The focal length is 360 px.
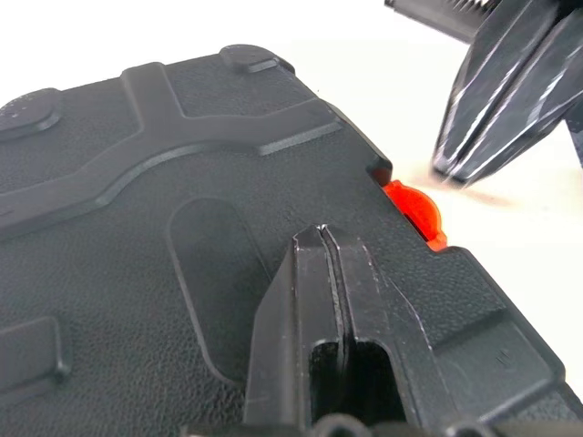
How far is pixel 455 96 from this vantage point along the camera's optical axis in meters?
0.088

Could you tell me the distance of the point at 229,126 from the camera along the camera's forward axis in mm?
128

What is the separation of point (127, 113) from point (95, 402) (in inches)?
3.97

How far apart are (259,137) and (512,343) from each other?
0.095 metres

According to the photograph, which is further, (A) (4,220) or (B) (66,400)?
(A) (4,220)

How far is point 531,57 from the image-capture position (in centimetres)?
8.6

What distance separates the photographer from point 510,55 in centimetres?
8.7

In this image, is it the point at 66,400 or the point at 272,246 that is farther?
the point at 272,246

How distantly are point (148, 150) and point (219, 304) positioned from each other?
62 mm

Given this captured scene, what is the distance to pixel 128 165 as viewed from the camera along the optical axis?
0.386ft

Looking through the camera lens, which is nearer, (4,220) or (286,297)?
(286,297)

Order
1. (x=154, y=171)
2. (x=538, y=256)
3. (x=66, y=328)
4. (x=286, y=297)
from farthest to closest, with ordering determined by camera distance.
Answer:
(x=538, y=256) > (x=154, y=171) > (x=66, y=328) > (x=286, y=297)

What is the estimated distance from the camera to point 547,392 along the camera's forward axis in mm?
78

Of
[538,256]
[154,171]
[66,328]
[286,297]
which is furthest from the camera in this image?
[538,256]

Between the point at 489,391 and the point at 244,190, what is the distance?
0.083m

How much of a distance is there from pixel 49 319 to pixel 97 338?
0.043 feet

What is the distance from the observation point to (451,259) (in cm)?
9.9

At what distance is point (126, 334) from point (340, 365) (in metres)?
0.055

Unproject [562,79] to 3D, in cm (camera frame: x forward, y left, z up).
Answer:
(8.4, -6.4, 3.3)

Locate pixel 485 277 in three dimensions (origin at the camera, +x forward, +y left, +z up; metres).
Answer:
(0.096, -0.052, -0.015)

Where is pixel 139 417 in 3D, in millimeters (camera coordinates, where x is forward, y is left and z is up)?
(76, 33, -42)

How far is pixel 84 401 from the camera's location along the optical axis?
0.078m

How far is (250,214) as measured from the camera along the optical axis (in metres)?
0.109
